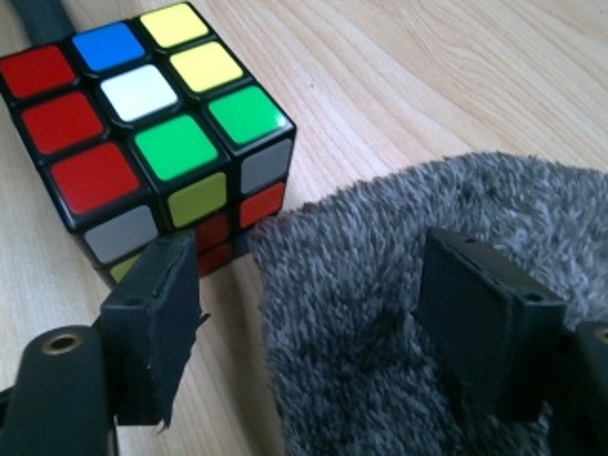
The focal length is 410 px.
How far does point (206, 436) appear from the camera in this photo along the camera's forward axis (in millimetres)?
115

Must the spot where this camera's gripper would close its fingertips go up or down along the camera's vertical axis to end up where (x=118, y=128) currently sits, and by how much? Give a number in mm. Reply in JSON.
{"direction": "up", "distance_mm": 30}

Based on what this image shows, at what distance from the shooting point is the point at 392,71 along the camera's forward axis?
19.8 cm

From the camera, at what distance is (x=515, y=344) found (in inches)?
2.70

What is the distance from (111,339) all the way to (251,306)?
74 millimetres

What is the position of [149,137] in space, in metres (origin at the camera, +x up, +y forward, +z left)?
(0.022, 0.098, 0.038)

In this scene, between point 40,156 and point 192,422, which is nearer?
point 40,156

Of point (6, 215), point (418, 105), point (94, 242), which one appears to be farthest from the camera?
point (418, 105)

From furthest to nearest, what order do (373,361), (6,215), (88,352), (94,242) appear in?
(6,215) > (373,361) > (94,242) > (88,352)

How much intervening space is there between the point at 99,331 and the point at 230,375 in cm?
6.8

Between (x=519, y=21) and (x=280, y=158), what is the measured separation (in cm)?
19.8

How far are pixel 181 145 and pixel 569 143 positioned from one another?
0.577 ft

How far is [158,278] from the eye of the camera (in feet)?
0.235

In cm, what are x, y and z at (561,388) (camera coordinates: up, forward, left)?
(-2.5, 6.6, -3.9)

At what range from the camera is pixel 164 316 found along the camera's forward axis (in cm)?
6.8

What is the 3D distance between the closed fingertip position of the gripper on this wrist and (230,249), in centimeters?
3.3

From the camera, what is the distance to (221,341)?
0.421ft

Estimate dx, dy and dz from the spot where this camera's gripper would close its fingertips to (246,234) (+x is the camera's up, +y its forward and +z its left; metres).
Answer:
(0.004, 0.020, 0.020)

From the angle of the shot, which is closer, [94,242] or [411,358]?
[94,242]

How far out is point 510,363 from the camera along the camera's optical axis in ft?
0.228

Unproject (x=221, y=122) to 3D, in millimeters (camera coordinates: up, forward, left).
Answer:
(27, 104, 21)

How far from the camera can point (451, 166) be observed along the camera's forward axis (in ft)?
0.418

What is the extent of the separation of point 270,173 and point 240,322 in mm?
50

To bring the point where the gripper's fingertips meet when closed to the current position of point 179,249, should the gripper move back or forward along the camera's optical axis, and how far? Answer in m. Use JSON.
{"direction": "back", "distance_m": 0.030}

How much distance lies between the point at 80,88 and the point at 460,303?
0.297 feet

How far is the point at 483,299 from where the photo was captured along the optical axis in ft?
0.246
